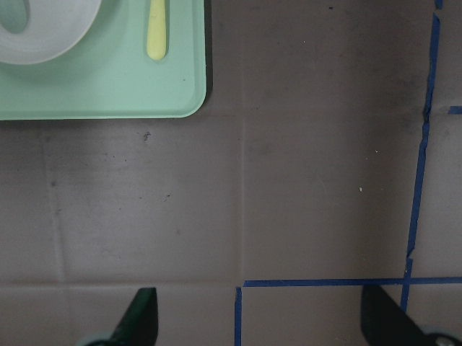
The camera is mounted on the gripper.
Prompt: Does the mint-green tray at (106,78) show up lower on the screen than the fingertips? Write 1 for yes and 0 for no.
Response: 0.

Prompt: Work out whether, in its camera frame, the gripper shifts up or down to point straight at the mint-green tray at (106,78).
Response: Camera frame says up.

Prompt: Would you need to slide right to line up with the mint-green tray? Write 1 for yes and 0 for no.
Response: 0

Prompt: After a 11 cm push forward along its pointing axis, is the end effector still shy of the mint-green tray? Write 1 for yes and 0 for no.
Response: 1

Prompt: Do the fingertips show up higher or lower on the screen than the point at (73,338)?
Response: In the photo, the fingertips appear higher than the point at (73,338).

